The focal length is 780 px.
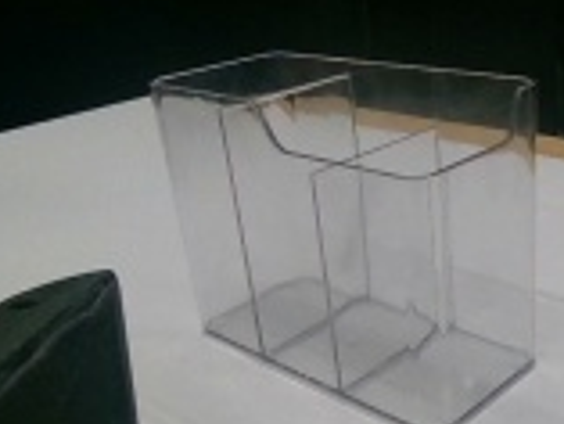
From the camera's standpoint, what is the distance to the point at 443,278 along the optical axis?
0.708 ft

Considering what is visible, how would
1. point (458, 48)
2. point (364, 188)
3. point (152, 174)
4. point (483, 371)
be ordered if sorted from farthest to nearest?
point (458, 48) > point (152, 174) > point (483, 371) > point (364, 188)

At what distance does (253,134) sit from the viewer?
0.828 ft

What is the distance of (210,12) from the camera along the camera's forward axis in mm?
1415

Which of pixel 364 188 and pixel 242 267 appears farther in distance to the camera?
pixel 242 267

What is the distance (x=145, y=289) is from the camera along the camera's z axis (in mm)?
374

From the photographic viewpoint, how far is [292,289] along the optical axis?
0.266 meters

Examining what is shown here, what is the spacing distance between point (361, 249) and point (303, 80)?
10.1cm

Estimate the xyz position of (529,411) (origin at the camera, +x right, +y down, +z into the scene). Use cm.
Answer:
(8.0, 6.5, 24.2)

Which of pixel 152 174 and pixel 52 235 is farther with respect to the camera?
pixel 152 174

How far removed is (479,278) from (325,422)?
72 millimetres

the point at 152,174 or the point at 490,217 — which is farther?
the point at 152,174

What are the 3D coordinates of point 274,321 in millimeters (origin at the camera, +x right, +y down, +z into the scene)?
(-2, 39, 282)

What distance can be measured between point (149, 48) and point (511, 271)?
3.799 ft

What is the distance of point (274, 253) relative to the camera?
10.51 inches

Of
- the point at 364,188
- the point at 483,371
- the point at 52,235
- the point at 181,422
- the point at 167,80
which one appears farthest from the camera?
the point at 52,235

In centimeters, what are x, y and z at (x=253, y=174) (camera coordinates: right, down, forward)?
(-0.8, -1.2, 26.0)

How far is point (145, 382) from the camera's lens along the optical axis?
29.8cm

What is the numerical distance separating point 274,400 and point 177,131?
0.327 ft

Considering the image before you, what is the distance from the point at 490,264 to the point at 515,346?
0.039 metres

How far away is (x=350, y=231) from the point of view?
23.1 centimetres

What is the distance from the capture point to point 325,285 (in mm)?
252

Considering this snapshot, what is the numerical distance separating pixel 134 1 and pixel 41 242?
0.926 meters
